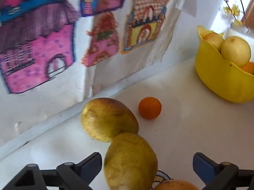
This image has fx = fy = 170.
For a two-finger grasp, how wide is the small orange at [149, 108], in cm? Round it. 3 centimetres.
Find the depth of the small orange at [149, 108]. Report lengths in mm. 235 millimetres.
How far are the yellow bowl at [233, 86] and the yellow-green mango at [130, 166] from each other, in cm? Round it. 25 centimetres.
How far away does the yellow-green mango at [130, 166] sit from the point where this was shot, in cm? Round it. 14 centimetres.
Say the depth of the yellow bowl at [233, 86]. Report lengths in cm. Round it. 29 centimetres.
